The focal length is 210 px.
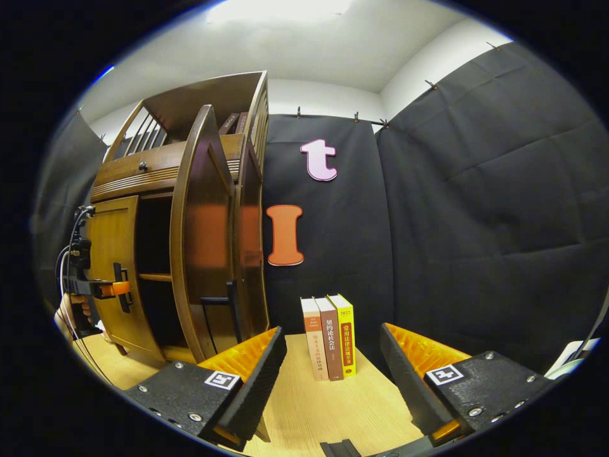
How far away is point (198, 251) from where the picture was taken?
0.609ft

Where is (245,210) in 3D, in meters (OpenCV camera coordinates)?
(-0.156, -0.054, 0.517)

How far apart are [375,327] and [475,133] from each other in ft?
3.87

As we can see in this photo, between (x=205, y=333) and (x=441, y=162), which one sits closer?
(x=205, y=333)

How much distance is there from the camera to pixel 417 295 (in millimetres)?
829

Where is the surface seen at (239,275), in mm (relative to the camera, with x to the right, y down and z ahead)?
(-145, 114, 422)

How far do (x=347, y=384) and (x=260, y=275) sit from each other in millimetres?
529

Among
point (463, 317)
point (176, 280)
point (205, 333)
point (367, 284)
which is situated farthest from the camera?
point (367, 284)

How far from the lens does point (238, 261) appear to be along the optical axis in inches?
16.83

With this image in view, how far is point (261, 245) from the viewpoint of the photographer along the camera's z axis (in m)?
0.85

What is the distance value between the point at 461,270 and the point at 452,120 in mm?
768

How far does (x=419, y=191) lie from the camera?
0.88 meters

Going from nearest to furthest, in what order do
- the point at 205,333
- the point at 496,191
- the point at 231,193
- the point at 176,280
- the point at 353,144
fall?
the point at 176,280, the point at 205,333, the point at 231,193, the point at 496,191, the point at 353,144

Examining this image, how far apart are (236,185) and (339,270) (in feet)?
2.38

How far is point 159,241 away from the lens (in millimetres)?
767

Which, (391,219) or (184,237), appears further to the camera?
(391,219)

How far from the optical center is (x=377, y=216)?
1.05 meters

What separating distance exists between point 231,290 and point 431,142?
106.8 cm

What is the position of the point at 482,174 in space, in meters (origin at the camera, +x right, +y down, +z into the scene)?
(0.656, -0.242, 0.518)

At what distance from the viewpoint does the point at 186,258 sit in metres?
0.15

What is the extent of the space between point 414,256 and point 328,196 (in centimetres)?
56.9

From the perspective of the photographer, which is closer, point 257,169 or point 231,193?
point 231,193

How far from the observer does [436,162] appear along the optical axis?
75.8 cm
